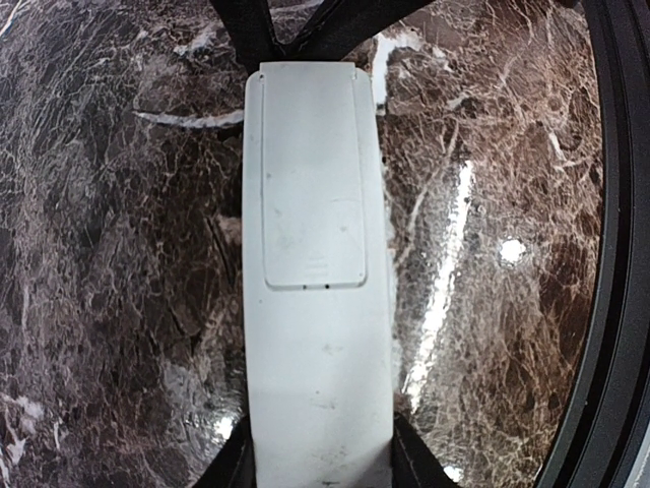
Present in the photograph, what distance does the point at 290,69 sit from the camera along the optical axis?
0.087m

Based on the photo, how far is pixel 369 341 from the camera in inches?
3.11

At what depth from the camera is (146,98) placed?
0.368 feet

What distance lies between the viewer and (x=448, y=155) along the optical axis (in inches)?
4.19

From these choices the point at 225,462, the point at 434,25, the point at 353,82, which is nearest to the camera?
the point at 225,462

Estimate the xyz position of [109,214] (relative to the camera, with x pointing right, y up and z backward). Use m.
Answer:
(-0.072, 0.011, -0.106)

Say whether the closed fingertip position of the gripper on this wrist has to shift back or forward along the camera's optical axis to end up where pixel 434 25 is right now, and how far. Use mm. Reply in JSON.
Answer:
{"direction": "forward", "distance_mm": 22}

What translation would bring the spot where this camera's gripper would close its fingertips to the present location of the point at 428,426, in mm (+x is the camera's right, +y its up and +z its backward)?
(32, -2, -3)

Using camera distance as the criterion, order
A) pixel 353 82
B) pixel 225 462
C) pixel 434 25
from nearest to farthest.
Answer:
1. pixel 225 462
2. pixel 353 82
3. pixel 434 25

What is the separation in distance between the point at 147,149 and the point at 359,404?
104 millimetres

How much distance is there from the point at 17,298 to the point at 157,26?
0.413ft

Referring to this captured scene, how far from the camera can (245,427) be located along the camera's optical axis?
80 mm

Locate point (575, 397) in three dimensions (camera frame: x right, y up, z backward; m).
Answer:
(0.094, -0.055, -0.094)

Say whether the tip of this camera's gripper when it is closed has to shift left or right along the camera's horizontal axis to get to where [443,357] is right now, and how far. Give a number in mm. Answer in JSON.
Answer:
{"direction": "right", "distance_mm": 36}

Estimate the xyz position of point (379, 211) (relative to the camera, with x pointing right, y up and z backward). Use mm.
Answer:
(15, 8, -83)

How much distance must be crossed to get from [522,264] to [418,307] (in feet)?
0.129

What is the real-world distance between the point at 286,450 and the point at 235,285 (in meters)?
0.050

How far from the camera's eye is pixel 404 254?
0.102 metres

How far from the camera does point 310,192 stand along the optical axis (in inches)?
3.24

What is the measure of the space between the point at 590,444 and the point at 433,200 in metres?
0.116

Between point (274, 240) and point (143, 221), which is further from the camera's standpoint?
point (143, 221)

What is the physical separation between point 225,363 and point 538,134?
0.135 metres

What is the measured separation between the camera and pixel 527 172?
105 mm

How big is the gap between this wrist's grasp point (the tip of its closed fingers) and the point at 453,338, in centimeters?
4.8

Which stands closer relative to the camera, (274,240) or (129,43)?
(274,240)

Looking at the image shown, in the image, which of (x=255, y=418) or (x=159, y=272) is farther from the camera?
(x=159, y=272)

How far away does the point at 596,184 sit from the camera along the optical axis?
10.4 centimetres
